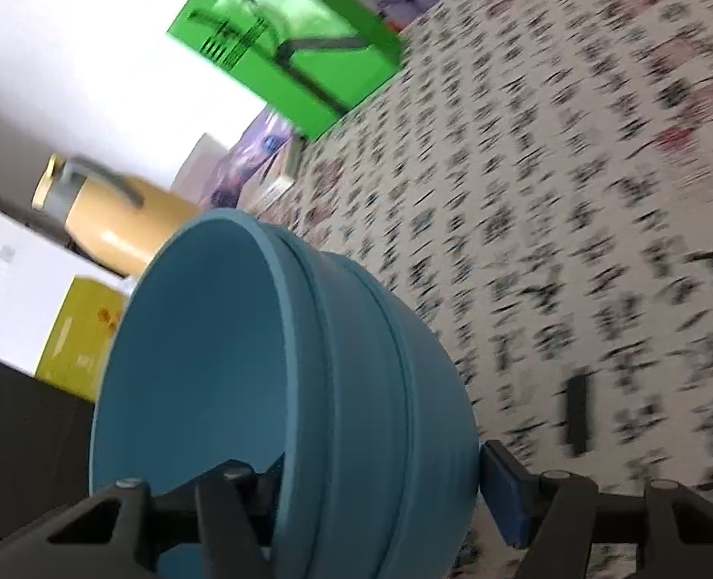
Distance of pixel column 635, row 216 from the lens? No need to be exact. Write numbers in words. Two hundred twenty-eight millimetres.
How far does the camera sit from the yellow kettle at column 126, row 222? No need to be exact. Write numbers in words. Six hundred twenty-seven millimetres.
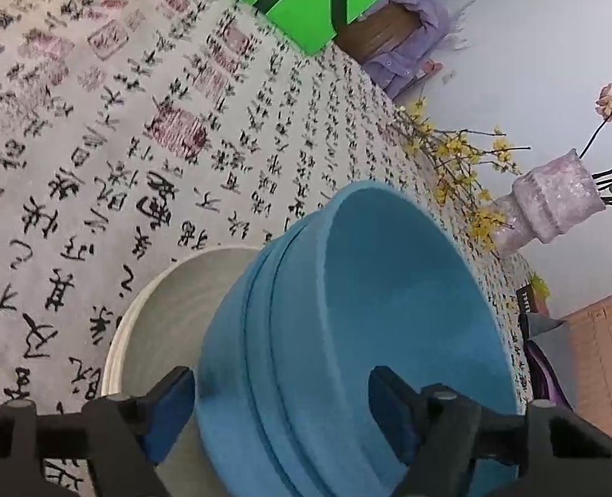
Distance of the white plate at column 164, row 304 from the lens? No need to be exact. Write numbers in words. Two hundred millimetres.
How far does the camera sit from pixel column 266, row 237? No need to be exact. Write numbers in words. Three hundred thirty-six millimetres.
